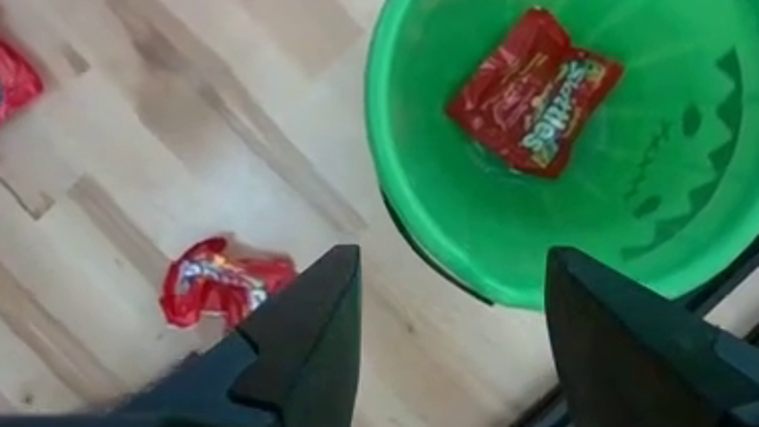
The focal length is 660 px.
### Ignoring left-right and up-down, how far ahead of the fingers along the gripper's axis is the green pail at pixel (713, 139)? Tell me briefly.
17.9 centimetres ahead.

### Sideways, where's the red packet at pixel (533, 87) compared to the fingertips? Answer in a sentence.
That's 5.8 centimetres right.

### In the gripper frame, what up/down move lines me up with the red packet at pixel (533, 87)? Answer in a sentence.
For the arm to point straight at the red packet at pixel (533, 87), its up/down shift in the gripper frame is 2.8 centimetres down.

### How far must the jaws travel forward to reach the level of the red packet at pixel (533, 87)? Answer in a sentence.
The red packet at pixel (533, 87) is 25.8 centimetres ahead.

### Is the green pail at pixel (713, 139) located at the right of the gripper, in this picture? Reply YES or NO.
YES.

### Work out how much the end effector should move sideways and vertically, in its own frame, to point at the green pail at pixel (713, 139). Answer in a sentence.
The in-plane displacement from the gripper axis to the green pail at pixel (713, 139) amounts to 12.4 centimetres right and 3.2 centimetres down.

